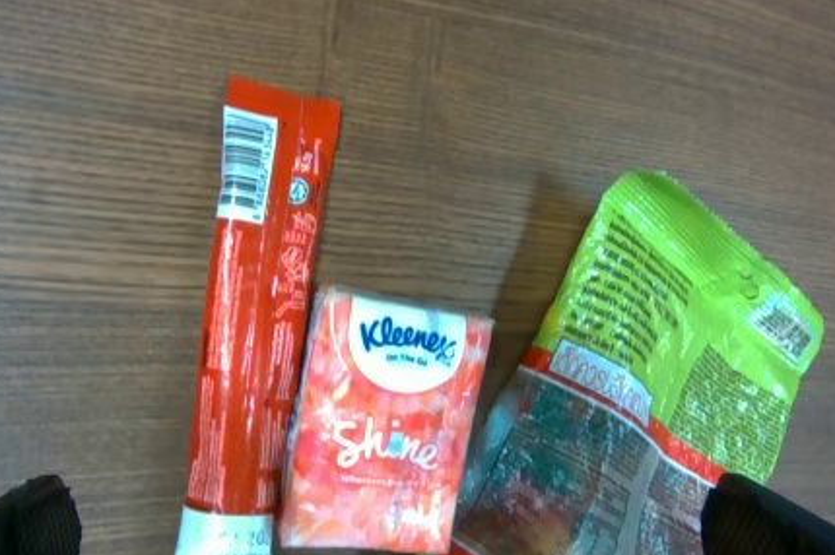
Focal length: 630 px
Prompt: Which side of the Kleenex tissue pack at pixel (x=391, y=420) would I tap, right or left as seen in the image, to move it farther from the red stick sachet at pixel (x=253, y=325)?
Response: left

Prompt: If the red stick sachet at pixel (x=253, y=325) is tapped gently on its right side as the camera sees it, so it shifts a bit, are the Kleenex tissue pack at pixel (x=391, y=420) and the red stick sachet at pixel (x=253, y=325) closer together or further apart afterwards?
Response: further apart

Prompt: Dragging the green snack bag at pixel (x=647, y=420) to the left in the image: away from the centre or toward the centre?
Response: toward the centre

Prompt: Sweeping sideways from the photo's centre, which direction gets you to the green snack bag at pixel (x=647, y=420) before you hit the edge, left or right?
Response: right

